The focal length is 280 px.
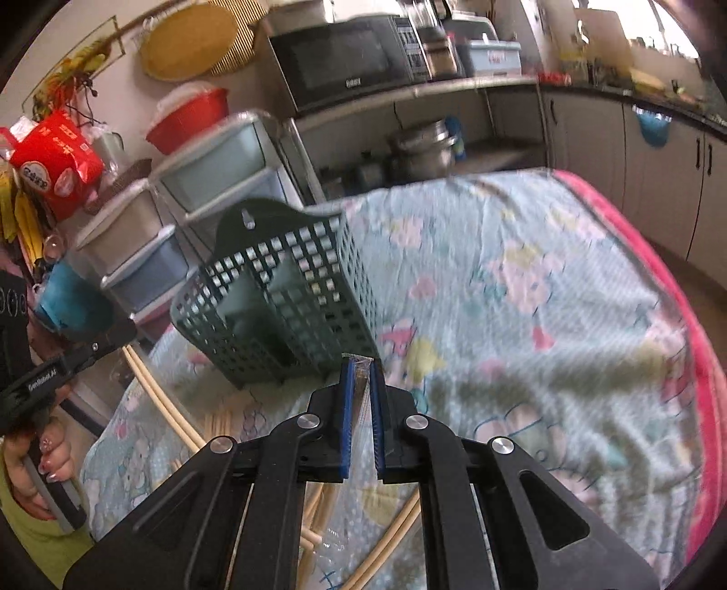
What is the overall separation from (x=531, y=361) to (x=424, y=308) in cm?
12.4

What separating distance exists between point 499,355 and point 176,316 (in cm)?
28.7

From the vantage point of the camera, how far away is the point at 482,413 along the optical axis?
0.583 feet

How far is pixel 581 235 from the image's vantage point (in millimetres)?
273

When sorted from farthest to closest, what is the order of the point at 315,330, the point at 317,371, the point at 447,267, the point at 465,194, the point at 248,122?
the point at 248,122 → the point at 465,194 → the point at 447,267 → the point at 317,371 → the point at 315,330

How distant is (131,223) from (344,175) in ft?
2.50

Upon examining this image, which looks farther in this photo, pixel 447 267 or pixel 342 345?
pixel 447 267

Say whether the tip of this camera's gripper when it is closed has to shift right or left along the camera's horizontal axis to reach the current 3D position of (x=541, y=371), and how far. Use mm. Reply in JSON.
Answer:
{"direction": "right", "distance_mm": 133}

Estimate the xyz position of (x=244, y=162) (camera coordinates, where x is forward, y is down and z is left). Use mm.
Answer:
(648, -371, 316)

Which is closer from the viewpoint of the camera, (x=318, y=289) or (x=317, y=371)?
(x=318, y=289)

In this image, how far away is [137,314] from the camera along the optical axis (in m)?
0.70

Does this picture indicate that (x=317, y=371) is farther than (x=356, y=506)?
Yes

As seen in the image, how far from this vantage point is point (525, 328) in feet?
0.70

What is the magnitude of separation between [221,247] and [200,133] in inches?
21.49

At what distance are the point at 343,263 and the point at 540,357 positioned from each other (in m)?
0.16

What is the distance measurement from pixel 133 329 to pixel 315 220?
177 millimetres

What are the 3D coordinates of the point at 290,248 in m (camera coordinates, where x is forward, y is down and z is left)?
(0.248, -0.046, 0.064)

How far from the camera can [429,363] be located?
22.2 cm

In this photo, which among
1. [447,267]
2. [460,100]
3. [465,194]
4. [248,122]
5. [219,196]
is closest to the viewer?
[447,267]

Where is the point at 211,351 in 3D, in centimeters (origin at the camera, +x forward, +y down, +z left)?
(24.7, 5.3, 14.9)

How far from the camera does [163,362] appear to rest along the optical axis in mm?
367

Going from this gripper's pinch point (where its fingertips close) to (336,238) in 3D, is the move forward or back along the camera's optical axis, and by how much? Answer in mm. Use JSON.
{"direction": "forward", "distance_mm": 54}

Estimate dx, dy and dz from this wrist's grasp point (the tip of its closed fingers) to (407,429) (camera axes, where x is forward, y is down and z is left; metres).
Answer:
(-0.054, 0.002, -0.013)

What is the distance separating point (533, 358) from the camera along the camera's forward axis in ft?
0.60

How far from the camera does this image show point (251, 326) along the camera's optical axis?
21.9cm

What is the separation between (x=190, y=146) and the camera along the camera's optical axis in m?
0.53

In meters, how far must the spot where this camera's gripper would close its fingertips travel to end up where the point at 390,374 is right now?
0.11
